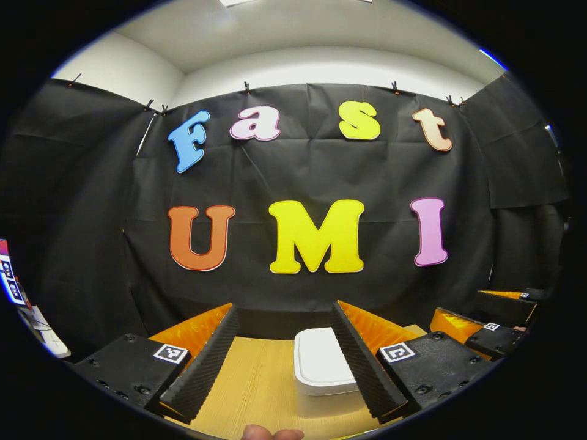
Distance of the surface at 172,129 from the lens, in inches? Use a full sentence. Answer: The range from the camera to the surface at 172,129 is 29.1in.
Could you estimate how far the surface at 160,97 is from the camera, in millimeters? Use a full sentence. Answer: Measured from the camera, the surface at 160,97 is 748mm away.
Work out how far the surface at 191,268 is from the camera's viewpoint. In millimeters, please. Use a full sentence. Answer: The depth of the surface at 191,268 is 691mm.
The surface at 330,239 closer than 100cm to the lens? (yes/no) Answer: yes
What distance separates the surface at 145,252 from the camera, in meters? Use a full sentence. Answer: Along the camera's viewing axis, the surface at 145,252 is 0.684m out.
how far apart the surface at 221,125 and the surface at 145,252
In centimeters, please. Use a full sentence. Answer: Measured in 3D, the distance from the surface at 221,125 to the surface at 145,252 is 72.7cm.
